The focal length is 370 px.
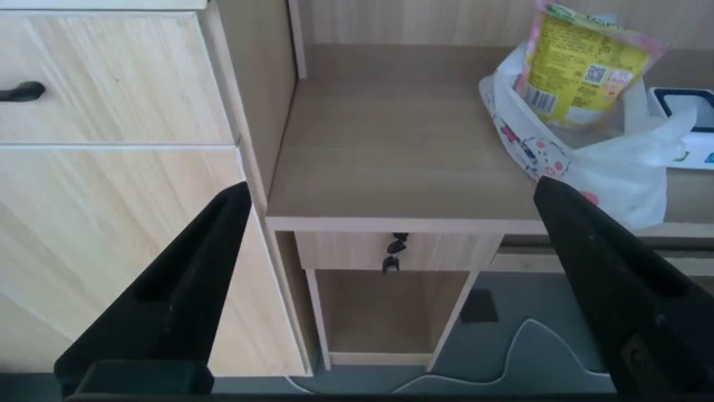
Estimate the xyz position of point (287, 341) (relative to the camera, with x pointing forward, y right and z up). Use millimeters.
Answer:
(740, -136, -252)

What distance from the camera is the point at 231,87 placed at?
35.1 centimetres

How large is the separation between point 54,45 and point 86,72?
0.027 meters

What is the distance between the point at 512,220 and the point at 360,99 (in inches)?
12.56

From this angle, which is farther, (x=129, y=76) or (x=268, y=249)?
(x=268, y=249)

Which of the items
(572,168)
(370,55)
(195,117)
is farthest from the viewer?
(370,55)

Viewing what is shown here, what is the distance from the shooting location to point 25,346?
0.749m

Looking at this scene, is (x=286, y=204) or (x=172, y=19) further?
(x=286, y=204)

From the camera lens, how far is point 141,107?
0.349 m

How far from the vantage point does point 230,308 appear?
633mm

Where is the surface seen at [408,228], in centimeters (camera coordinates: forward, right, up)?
(49.4, 7.1, -1.9)

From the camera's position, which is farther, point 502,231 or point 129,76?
point 502,231

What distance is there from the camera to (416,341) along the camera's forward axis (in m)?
0.896

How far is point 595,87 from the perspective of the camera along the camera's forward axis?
52.0 centimetres

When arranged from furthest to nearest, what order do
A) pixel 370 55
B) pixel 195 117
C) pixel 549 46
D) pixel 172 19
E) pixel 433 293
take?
pixel 433 293 > pixel 370 55 > pixel 549 46 > pixel 195 117 > pixel 172 19

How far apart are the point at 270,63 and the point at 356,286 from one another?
2.121 ft

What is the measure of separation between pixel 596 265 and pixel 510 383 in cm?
103.1

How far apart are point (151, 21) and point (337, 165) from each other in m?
0.286

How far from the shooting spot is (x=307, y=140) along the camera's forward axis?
0.559 m

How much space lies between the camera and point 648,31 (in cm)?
74.6

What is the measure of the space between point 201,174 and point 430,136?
0.338m

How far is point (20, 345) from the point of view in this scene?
2.436 feet

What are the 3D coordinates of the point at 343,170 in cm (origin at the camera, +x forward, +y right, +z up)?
(52.6, -1.8, 6.3)
